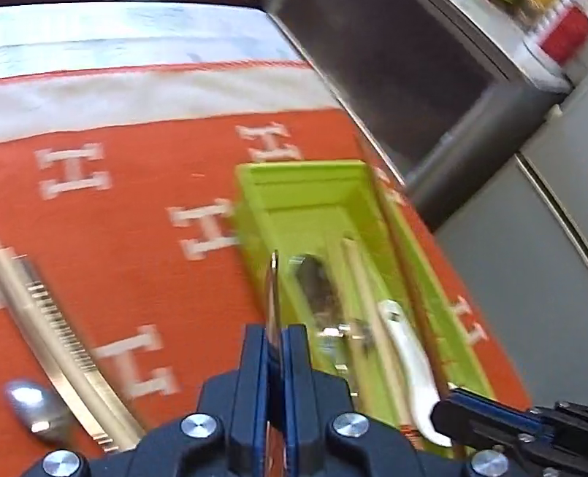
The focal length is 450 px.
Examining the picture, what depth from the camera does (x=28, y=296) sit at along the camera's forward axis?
224 mm

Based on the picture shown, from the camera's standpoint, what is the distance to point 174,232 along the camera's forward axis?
0.297 m

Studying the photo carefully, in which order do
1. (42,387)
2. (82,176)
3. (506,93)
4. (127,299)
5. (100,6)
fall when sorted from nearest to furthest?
(42,387) < (127,299) < (82,176) < (100,6) < (506,93)

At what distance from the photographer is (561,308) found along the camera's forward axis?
61.9cm

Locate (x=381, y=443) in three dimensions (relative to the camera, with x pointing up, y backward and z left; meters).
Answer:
(-0.037, -0.073, -0.016)

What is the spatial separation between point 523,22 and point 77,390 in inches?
36.91

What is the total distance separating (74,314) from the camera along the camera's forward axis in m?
0.236

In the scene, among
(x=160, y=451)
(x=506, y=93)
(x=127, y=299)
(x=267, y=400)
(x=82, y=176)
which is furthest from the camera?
(x=506, y=93)

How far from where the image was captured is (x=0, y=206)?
0.247 metres

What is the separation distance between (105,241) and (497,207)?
62.0 cm

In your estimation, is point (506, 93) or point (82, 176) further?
point (506, 93)

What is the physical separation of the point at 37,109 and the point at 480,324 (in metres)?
0.413

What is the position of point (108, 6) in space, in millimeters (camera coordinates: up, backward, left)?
(252, -415, 202)

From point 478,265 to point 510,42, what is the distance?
38.7 cm

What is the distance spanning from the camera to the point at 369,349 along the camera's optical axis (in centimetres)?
30.7

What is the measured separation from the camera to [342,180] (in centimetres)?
35.4

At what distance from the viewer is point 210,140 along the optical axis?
1.177 ft

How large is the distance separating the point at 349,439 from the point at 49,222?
0.829ft

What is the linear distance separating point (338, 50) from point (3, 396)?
84.9cm

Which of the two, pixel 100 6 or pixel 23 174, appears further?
pixel 100 6

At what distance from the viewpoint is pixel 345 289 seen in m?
0.330

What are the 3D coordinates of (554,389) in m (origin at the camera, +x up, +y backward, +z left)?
(-0.261, -0.642, -0.444)
